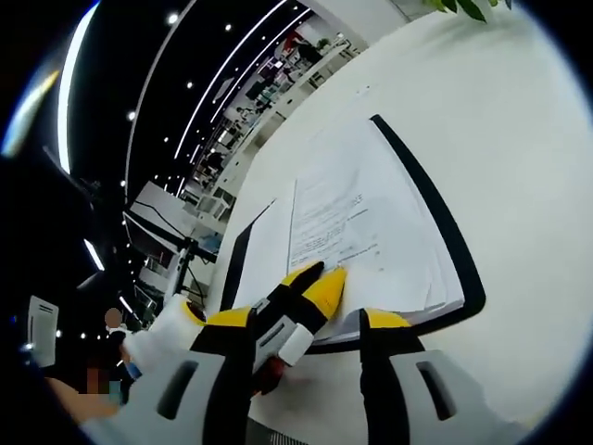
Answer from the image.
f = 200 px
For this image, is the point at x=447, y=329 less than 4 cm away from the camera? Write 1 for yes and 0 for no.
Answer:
0
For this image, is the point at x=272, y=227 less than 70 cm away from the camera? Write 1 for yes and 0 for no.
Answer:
1
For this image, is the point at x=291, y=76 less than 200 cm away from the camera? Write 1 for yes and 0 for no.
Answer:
0
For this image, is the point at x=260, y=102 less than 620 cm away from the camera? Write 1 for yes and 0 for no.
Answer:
1
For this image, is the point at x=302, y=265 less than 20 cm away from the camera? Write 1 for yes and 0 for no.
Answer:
0
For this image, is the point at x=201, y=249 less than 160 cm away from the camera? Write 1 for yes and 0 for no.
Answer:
1
